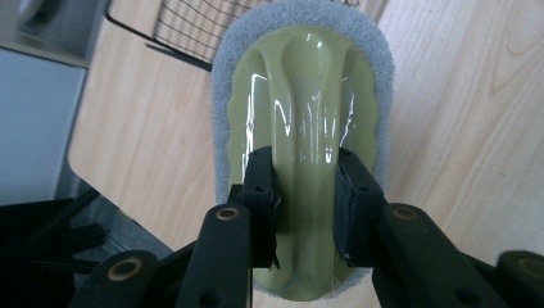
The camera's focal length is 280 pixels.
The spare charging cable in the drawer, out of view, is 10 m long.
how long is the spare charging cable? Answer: The spare charging cable is 10 m long.
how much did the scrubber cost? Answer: Can't tell the scrubber's price from a photo.
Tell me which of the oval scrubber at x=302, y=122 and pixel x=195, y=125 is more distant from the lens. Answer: pixel x=195, y=125
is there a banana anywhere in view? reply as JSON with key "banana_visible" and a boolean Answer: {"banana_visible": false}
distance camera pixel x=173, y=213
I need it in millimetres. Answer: ~345 mm
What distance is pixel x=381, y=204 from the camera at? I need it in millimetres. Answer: ~76 mm
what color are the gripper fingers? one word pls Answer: Black
